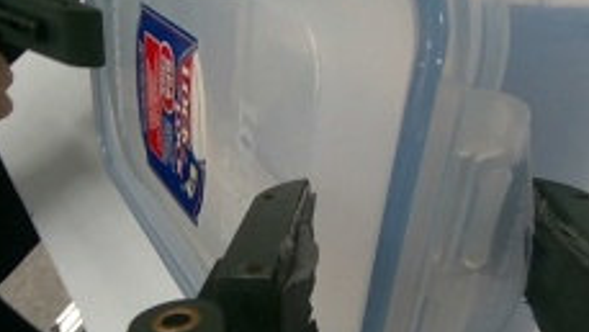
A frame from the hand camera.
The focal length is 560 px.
What distance is the point at (11, 16) from the camera at (cm)?
=> 21.0
For this image, is the camera closer to the point at (258, 281) or not, when compared with the point at (39, 119)? (Y/N)
=> Y
When you look at this picture and think about how far things are from the camera, which would you say is nearer, the point at (88, 322) or the point at (507, 207)?
=> point at (507, 207)
